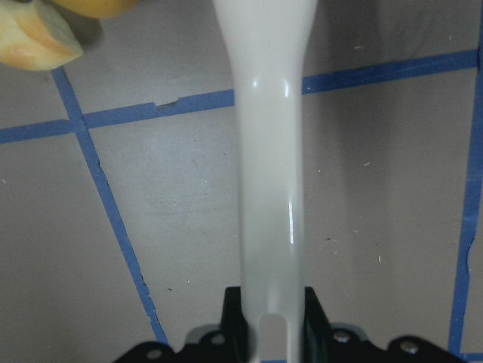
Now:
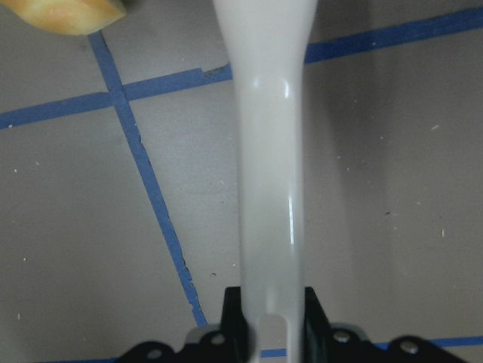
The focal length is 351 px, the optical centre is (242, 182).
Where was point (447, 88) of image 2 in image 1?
[375, 128]
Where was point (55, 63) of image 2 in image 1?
[20, 92]
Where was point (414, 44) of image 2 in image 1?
[344, 90]
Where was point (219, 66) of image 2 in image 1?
[171, 102]
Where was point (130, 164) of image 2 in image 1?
[90, 186]
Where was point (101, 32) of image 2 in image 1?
[62, 67]
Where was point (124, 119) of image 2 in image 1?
[84, 144]
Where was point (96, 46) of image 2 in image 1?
[58, 79]
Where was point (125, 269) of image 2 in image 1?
[86, 282]
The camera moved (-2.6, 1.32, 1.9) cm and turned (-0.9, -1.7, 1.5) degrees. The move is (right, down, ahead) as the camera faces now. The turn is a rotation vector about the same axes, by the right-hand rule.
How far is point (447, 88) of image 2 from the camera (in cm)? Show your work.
Same point in image 1: (375, 128)
Lens distortion: small
Corrected for the turn = (375, 128) rotated by (0.9, 1.7, -1.5) degrees = (386, 118)
Shift in x = 386 - 447 = -61 px
Pixels from centre = 386 - 242 = 144 px
Depth = (focal length * move right - pixels from centre * move ahead) / shift = (351 * (-2.6) - 144 * 1.9) / (-61) = (-912.6 - 273.6) / (-61) = -1186.2 / (-61) = 19.4 cm
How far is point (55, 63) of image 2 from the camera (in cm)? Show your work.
Same point in image 1: (20, 92)
Lens distortion: small
Corrected for the turn = (20, 92) rotated by (0.9, 1.7, -1.5) degrees = (31, 93)
Shift in y = 93 - 63 = 30 px
Pixels from centre = 93 - 182 = -89 px
Depth = (focal length * move down - pixels from centre * move ahead) / shift = (351 * 1.32 - (-89) * 1.9) / 30 = (463.32 - (-169.1)) / 30 = 632.42 / 30 = 21.1 cm
